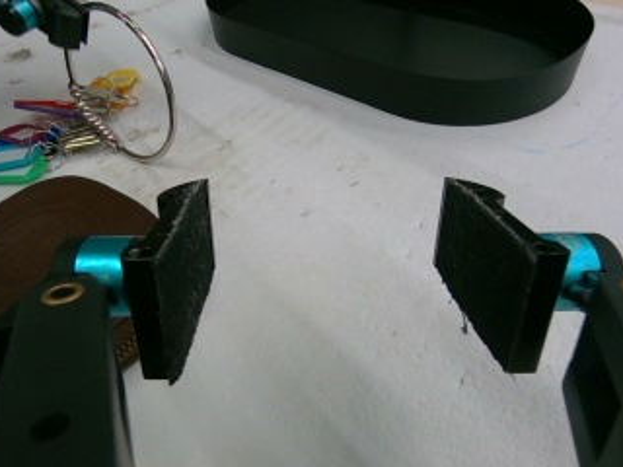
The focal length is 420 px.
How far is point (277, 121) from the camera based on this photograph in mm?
269

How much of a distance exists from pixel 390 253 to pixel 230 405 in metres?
0.093

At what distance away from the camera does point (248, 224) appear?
0.211 meters

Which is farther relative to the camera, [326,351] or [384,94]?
[384,94]

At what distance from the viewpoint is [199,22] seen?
15.22 inches

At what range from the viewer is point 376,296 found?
178 millimetres

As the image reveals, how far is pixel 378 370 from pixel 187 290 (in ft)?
0.302

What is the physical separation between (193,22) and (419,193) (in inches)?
11.68

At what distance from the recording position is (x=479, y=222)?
3.65 inches

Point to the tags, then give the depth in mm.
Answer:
(16,160), 249 mm

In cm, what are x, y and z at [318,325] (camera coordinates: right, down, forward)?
(0.3, 3.7, 17.1)

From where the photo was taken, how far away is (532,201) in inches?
8.13

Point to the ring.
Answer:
[119,82]

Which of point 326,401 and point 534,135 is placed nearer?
point 326,401

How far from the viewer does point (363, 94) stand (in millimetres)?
269

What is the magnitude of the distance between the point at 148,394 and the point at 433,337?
0.110 meters

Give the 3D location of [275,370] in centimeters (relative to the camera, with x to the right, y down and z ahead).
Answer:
(-1.4, 5.2, 15.9)

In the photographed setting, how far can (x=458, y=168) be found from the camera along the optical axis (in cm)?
22.6

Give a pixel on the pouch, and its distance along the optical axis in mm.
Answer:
(4, 255), 171 mm

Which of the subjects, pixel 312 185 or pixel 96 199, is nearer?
pixel 96 199
